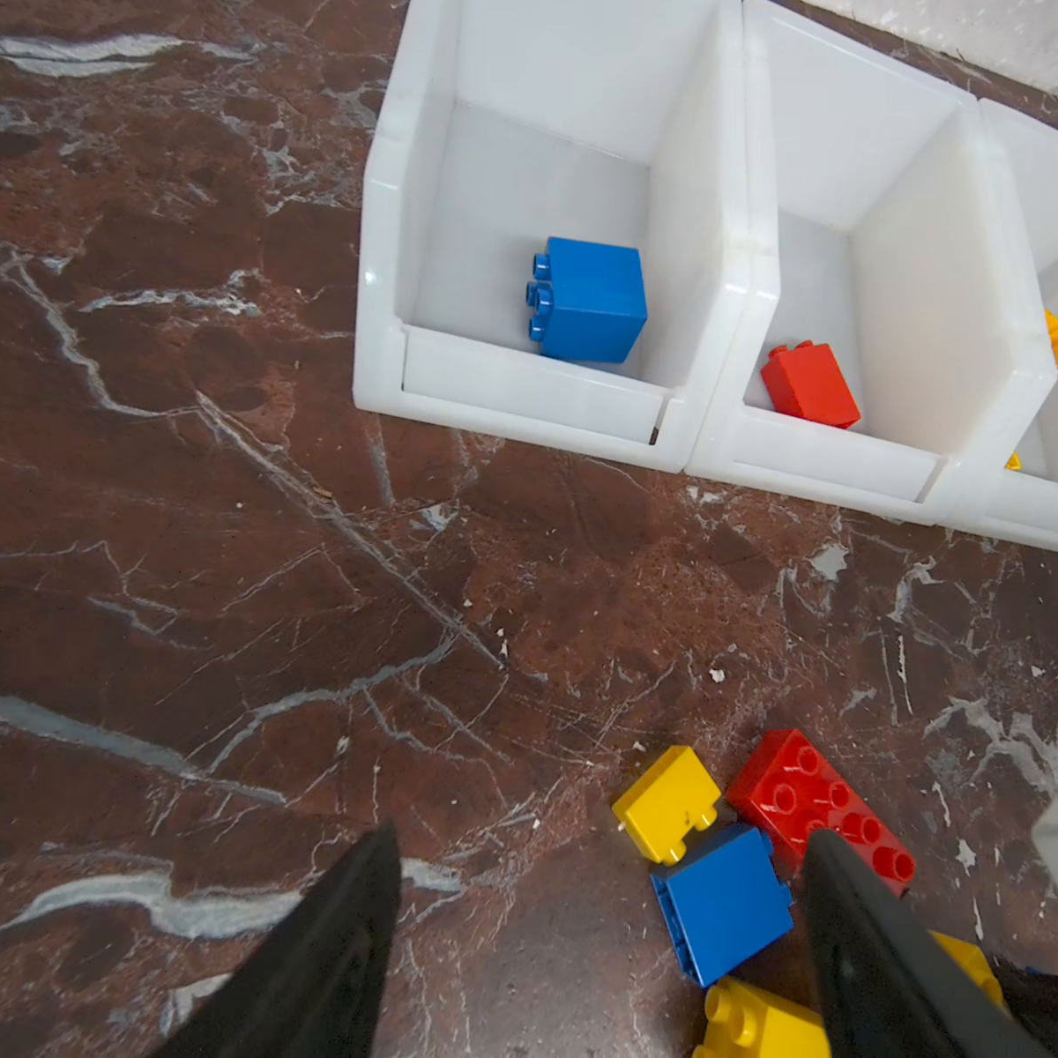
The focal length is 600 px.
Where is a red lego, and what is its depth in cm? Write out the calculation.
Pixel: (793, 795)
Edge pixels: (784, 859), (854, 795)
Apparent size = sqrt((854 - 784)**2 + (859 - 795)**2) = 95 px
Real size ~ 3.4 cm
Depth = focal length * real size / apparent size = 600 * 3.4 / 95 = 21.5 cm
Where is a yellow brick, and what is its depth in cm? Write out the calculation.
Pixel: (669, 802)
Edge pixels: (635, 843), (707, 771)
Apparent size = sqrt((707 - 635)**2 + (843 - 771)**2) = 102 px
Real size ~ 3.3 cm
Depth = focal length * real size / apparent size = 600 * 3.3 / 102 = 19.4 cm
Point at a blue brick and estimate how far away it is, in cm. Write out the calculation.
Pixel: (722, 894)
Edge pixels: (671, 934), (774, 870)
Apparent size = sqrt((774 - 671)**2 + (934 - 870)**2) = 121 px
Real size ~ 4.1 cm
Depth = focal length * real size / apparent size = 600 * 4.1 / 121 = 20.3 cm
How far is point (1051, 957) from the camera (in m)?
0.245
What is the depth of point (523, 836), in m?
0.201
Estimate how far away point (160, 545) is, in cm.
19.4
